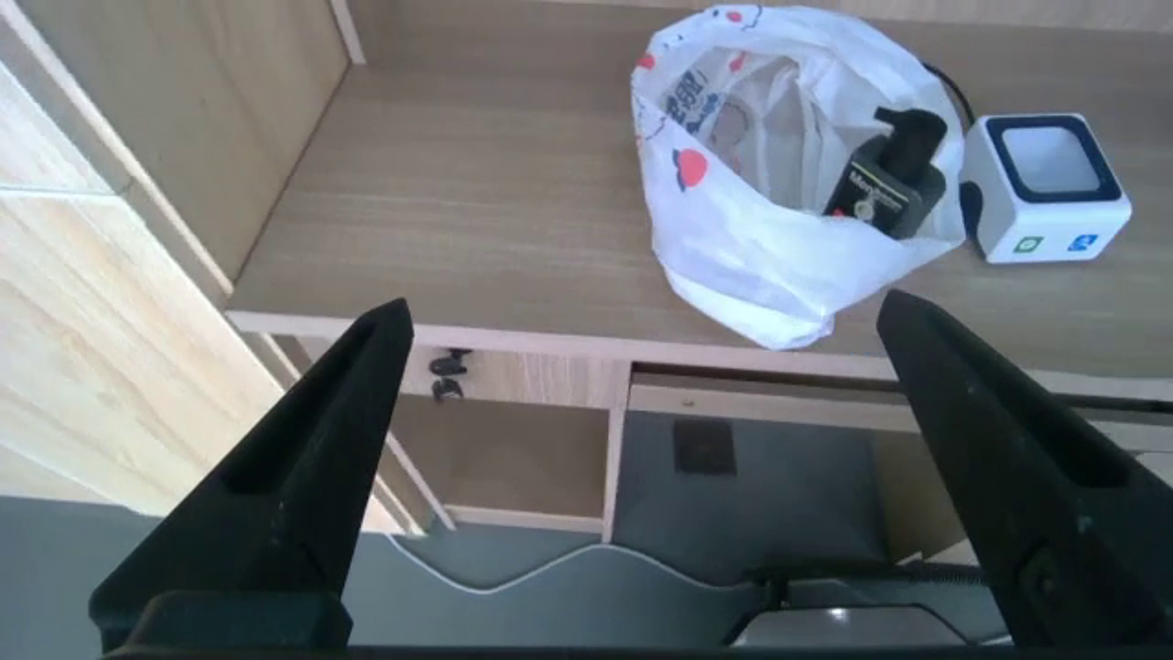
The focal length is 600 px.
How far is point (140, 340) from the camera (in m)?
0.513
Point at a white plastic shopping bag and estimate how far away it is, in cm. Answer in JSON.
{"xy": [779, 175], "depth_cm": 54.3}
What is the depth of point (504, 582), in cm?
103.5
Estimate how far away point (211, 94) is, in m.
0.430
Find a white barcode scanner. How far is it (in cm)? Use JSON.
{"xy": [1045, 184], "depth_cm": 46.8}
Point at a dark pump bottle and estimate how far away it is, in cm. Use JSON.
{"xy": [887, 175], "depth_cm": 41.1}
